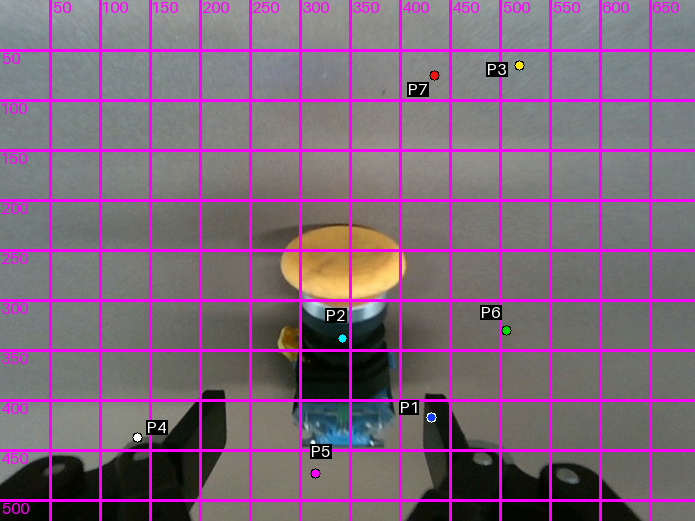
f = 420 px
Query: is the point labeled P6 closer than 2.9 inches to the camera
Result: Nope
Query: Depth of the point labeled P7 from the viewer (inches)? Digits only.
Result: 4.8
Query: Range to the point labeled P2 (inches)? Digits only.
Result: 5.1
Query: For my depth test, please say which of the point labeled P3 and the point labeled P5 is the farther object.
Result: point labeled P5
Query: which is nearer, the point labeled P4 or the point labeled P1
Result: point labeled P1
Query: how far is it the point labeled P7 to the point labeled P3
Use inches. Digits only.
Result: 1.0
